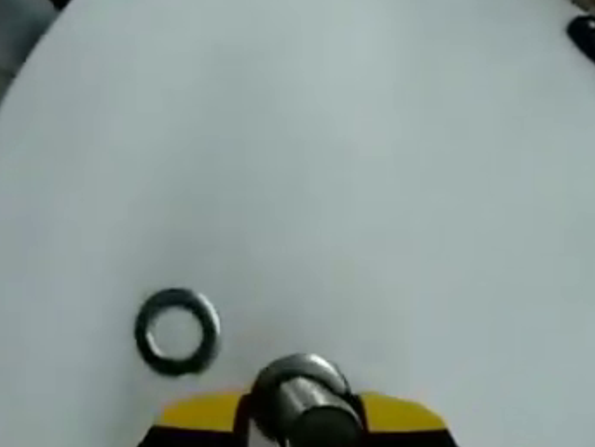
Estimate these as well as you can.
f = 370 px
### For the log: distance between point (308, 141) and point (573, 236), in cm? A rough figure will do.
16 centimeters

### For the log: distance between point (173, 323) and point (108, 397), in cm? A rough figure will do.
4 centimeters

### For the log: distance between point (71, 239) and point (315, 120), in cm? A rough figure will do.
13 centimeters

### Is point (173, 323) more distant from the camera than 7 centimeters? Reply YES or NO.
YES

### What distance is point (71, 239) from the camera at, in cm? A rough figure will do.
14 centimeters

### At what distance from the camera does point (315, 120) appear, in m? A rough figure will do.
0.17 meters

